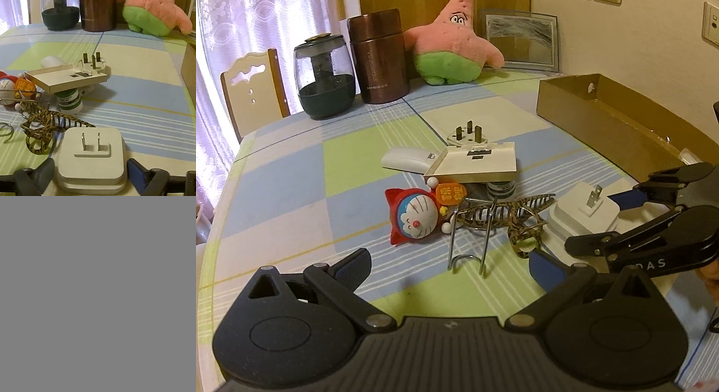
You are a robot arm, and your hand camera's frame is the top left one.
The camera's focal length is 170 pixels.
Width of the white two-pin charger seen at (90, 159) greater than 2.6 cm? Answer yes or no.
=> yes
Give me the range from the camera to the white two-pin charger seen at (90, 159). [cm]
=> 14.4 cm
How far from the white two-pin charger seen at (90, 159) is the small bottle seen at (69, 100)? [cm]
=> 9.4 cm
